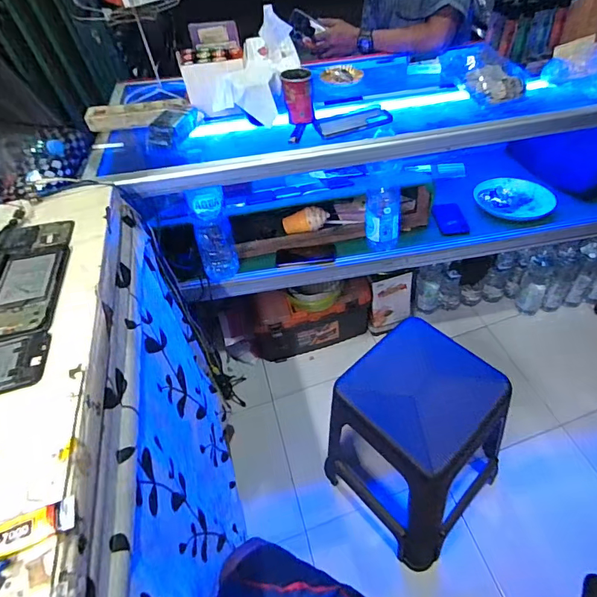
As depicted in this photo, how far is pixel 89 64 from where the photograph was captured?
46.51 inches

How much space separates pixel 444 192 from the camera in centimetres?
129.7

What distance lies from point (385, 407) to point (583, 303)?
1.047m

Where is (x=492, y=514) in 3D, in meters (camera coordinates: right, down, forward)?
(0.513, 0.564, 1.071)

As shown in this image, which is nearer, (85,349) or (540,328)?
(85,349)

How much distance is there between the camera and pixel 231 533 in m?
0.939

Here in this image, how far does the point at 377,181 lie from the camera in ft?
3.376

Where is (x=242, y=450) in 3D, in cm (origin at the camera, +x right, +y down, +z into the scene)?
(-16.3, 45.7, 131.8)

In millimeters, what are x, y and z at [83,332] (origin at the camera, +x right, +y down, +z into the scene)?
(-258, 39, 540)

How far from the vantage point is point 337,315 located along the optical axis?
1.382m

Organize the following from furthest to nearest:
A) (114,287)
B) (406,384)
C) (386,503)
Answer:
(386,503) → (406,384) → (114,287)

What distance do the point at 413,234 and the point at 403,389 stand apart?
0.506 meters

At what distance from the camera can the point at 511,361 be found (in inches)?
56.04

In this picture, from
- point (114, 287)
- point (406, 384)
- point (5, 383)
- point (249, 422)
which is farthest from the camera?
point (249, 422)

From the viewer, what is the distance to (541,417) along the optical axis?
126.1 cm

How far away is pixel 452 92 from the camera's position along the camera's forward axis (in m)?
0.970

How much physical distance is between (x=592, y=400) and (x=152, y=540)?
1.363 metres

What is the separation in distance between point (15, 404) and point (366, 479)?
0.972 meters

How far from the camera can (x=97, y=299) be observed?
0.582 m

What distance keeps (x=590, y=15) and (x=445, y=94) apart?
1.484ft

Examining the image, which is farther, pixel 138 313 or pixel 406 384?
pixel 406 384

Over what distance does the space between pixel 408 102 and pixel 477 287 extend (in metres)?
0.786

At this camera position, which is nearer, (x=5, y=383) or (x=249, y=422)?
(x=5, y=383)
